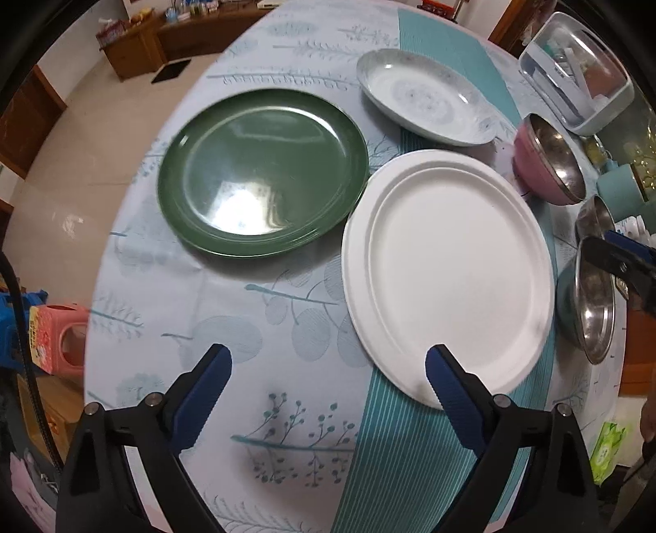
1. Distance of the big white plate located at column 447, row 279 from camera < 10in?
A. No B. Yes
B
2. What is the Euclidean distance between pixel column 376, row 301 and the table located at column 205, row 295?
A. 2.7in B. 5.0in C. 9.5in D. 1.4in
B
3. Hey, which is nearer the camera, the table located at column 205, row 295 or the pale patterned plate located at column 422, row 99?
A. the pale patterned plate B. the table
B
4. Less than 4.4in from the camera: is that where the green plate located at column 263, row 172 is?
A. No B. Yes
A
